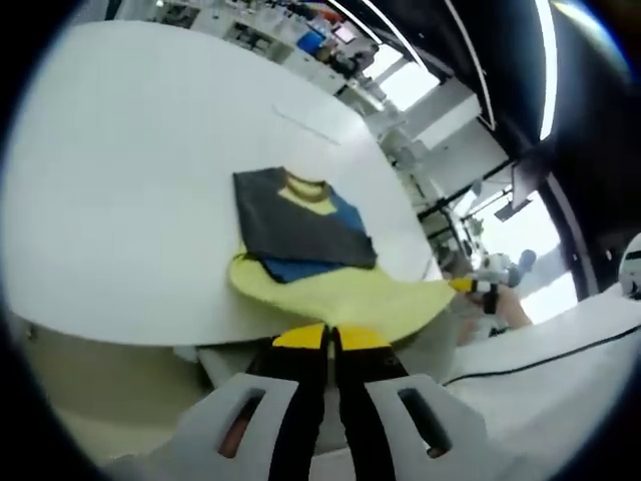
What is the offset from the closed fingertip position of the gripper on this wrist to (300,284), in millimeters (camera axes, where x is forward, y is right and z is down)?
(186, -40, 22)

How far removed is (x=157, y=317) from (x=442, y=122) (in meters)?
4.853

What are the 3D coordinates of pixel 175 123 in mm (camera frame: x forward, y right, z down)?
(281, -289, -210)

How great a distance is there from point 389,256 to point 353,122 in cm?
84.7

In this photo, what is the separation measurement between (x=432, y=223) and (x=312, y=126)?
65.76 inches

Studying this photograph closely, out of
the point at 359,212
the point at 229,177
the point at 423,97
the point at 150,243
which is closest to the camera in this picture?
the point at 150,243

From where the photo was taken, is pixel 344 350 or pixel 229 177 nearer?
pixel 344 350

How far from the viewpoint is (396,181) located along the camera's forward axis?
100.6 cm

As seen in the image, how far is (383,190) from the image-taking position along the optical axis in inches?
31.55

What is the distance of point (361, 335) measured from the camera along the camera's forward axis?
0.317 feet

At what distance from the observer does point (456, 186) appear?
413.0 centimetres

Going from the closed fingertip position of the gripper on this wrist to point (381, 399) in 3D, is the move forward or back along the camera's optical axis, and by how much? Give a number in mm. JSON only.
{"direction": "back", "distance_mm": 75}

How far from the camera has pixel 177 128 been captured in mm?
282

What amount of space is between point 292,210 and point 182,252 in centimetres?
21.2

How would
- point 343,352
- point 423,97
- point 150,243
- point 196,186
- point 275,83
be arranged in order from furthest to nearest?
point 423,97 > point 275,83 > point 196,186 > point 150,243 > point 343,352

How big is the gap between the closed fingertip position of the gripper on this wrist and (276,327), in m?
0.169

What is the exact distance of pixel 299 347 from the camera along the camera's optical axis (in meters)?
0.086

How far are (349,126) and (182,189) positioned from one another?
3.000 ft

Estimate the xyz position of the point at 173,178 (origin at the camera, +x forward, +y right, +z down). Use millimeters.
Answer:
(247, -231, -84)

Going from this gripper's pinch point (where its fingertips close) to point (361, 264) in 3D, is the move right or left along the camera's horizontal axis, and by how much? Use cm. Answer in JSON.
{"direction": "right", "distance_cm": 6.8}

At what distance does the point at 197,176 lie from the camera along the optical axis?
28.0 cm

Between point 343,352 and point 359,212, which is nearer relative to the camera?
point 343,352

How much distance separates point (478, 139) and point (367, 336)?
5549mm

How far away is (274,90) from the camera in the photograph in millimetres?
629

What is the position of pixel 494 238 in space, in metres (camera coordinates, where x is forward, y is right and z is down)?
(3.058, 3.035, 0.063)

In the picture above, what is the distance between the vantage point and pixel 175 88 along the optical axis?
307 millimetres

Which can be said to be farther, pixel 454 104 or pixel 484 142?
pixel 484 142
